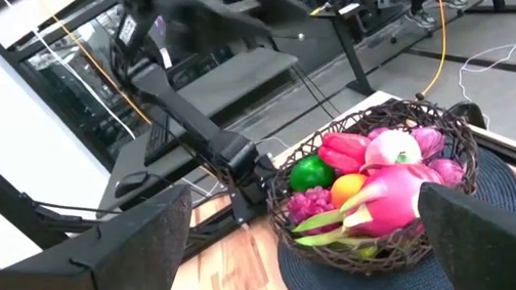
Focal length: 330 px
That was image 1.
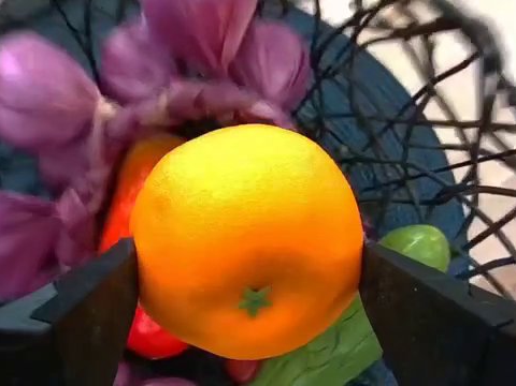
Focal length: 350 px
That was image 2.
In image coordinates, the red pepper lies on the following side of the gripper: left.
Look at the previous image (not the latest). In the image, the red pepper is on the right.
